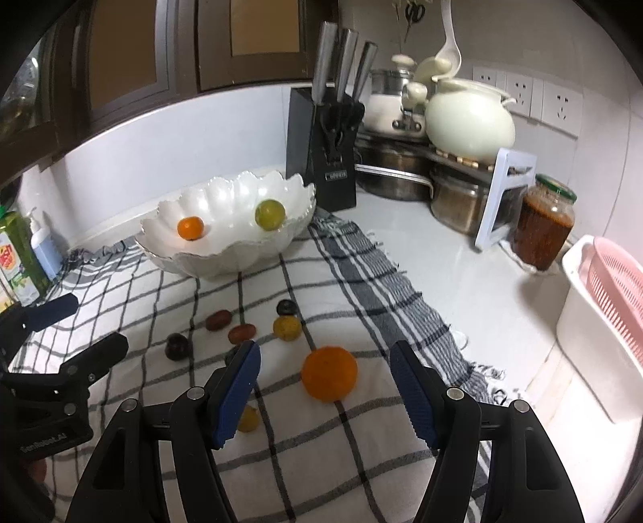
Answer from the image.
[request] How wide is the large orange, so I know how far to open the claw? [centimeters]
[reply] about 4.5 centimetres
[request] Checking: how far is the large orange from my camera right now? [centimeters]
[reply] about 17.4 centimetres
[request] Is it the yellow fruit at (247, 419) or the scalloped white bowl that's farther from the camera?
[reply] the scalloped white bowl
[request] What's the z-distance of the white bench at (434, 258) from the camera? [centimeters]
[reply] about 33.4 centimetres
